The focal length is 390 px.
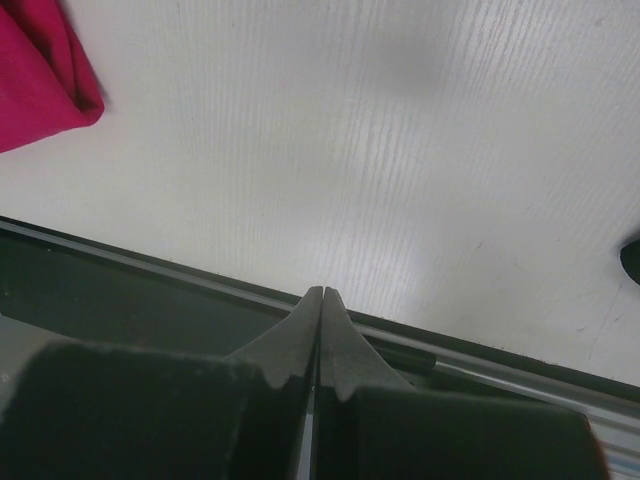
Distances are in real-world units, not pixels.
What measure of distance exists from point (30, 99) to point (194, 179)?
0.109 meters

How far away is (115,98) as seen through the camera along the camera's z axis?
248 mm

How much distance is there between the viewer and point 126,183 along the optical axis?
284mm

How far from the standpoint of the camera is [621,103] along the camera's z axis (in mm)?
211

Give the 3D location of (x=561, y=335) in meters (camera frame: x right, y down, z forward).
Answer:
(0.183, 0.067, 0.303)

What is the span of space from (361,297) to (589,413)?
23.3cm

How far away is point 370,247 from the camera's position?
0.288 meters

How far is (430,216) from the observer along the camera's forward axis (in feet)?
0.875

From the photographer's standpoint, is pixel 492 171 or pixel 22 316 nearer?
pixel 492 171

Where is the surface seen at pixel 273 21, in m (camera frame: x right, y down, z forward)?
(-0.032, -0.129, 0.212)

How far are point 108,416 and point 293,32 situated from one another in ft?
0.737

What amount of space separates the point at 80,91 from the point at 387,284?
254 millimetres

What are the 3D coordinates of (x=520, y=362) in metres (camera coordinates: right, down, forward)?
(0.165, 0.097, 0.333)

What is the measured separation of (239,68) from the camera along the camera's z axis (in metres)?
0.229

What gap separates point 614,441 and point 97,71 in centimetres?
52.2

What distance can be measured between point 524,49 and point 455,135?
0.056 metres

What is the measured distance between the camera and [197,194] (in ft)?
0.926

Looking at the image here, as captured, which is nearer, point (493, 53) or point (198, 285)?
point (493, 53)

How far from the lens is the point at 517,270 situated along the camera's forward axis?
278 millimetres

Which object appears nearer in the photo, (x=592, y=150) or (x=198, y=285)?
(x=592, y=150)

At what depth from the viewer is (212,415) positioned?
4.0 cm
